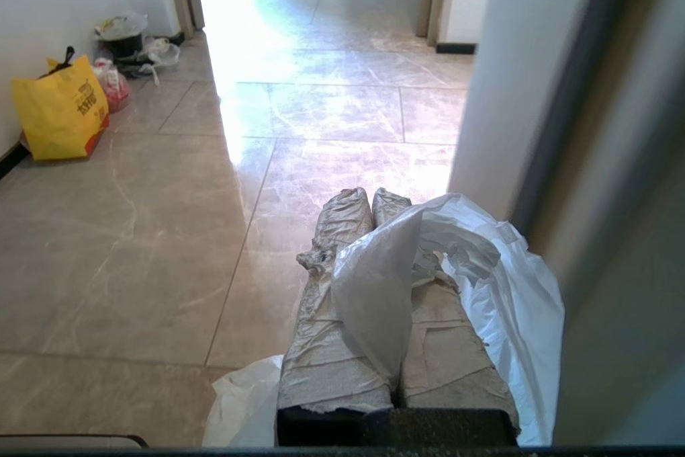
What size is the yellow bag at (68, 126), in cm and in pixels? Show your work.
True size ≈ 24.0 cm
Endpoints: (50, 73), (79, 157)
Size in pixels = √((79 − 50)² + (157 − 73)²) = 89 px
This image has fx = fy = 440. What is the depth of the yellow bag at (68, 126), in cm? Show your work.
Depth = focal length × true size ÷ size in pixels = 440 × 24.0 ÷ 89 = 118.7 cm
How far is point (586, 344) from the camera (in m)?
0.27
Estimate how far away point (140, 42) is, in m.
1.70
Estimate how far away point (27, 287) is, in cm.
96.2
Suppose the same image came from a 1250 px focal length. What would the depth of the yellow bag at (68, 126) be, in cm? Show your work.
Depth = focal length × true size ÷ size in pixels = 1250 × 24.0 ÷ 89 = 337.1 cm
